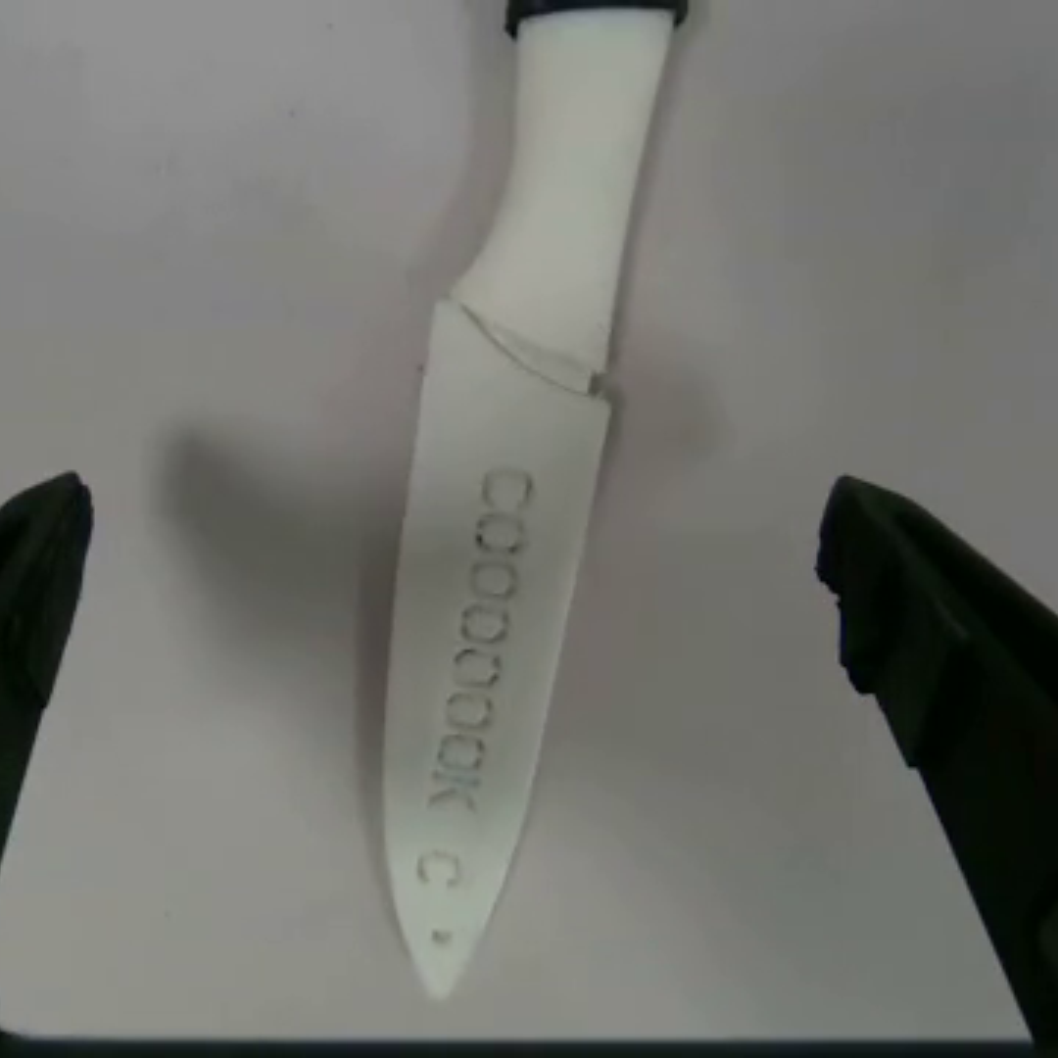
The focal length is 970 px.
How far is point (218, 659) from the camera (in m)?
0.140
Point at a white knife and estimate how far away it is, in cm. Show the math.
Pixel: (512, 409)
Edge pixels: (411, 470), (588, 503)
Span in the image = √((588 − 411)² + (503 − 470)²) = 180 px
Actual span ≈ 2.3 cm
Depth = focal length × actual span / span in the image = 970 × 2.3 / 180 = 12.4 cm
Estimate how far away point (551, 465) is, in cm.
12.4
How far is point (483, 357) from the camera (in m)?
0.122
